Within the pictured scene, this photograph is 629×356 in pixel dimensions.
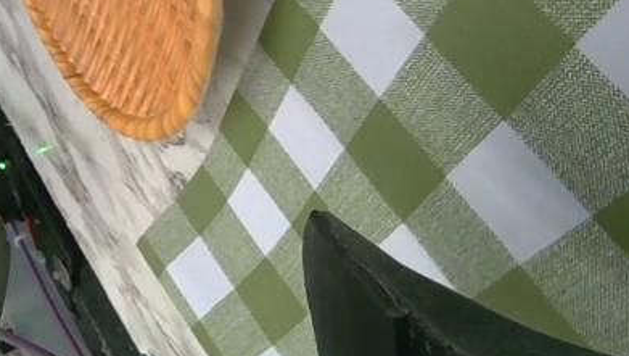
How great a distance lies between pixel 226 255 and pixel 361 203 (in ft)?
0.27

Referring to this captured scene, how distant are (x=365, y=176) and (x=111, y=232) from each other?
0.814 feet

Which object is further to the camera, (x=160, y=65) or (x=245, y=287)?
(x=245, y=287)

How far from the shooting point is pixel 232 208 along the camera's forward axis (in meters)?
0.26

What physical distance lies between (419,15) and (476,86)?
0.80 inches

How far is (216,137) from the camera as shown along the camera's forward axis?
0.25 m

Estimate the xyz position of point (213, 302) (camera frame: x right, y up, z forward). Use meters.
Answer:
(-0.041, -0.049, 0.276)

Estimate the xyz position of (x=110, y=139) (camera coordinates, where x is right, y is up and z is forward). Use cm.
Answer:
(-10.5, 2.0, 34.8)

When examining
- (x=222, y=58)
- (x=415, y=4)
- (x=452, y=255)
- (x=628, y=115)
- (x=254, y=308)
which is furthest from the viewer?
(x=254, y=308)

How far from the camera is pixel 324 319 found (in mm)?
128

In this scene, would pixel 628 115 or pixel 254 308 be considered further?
pixel 254 308

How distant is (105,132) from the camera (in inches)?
13.78

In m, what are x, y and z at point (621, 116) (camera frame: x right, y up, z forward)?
(0.053, 0.011, 0.136)

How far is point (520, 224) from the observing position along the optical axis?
164 millimetres

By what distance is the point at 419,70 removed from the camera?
0.548 feet

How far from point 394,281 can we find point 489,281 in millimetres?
81

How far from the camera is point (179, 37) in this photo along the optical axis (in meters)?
0.22

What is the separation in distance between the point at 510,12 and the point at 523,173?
0.04 m

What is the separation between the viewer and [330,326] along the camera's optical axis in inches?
4.90

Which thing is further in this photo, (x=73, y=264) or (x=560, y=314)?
(x=73, y=264)

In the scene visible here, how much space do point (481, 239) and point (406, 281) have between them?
7.5cm

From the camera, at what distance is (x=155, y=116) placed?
238mm

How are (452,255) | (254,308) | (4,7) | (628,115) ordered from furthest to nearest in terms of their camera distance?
(4,7) > (254,308) > (452,255) > (628,115)
